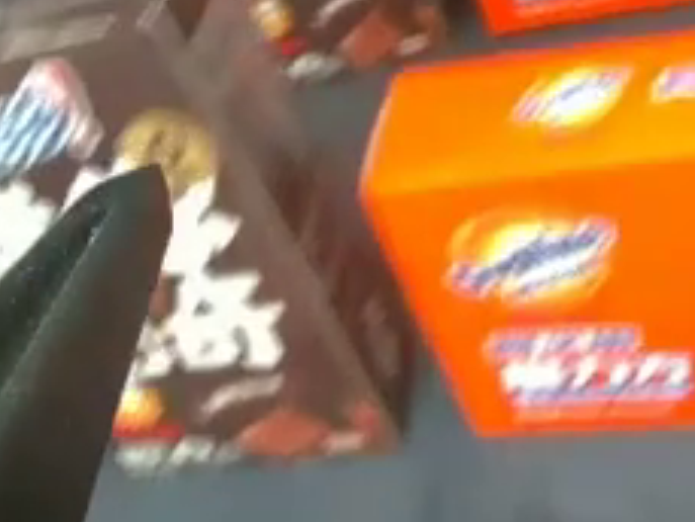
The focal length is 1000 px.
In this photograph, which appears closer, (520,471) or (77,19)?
(77,19)

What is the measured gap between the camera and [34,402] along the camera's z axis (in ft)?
0.307

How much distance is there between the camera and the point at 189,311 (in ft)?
0.829

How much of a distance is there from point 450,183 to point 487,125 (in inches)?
0.64

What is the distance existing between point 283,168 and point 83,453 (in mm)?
138

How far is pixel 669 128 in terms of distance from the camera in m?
0.195

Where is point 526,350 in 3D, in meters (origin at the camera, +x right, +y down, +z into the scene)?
(0.046, 0.022, 0.246)

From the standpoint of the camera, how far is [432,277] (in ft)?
0.764

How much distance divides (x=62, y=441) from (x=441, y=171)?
12.7 cm

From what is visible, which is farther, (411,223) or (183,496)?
(183,496)

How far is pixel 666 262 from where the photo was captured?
21.3cm

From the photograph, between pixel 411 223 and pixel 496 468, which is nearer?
pixel 411 223

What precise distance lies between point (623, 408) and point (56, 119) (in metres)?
0.155

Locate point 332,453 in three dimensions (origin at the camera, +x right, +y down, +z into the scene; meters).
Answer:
(-0.003, 0.056, 0.293)

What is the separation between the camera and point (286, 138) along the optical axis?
24.1 centimetres

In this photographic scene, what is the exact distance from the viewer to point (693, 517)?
9.46 inches

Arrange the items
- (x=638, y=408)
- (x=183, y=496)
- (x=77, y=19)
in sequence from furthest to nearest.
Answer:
1. (x=183, y=496)
2. (x=638, y=408)
3. (x=77, y=19)

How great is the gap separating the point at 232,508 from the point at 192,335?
64 millimetres

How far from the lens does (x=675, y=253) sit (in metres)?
0.211

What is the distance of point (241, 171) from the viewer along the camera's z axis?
219 mm

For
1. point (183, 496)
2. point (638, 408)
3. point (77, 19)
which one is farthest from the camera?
point (183, 496)

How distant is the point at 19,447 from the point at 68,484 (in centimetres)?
1.2

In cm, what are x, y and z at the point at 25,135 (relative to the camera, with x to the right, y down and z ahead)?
(-6.7, -2.7, 22.0)
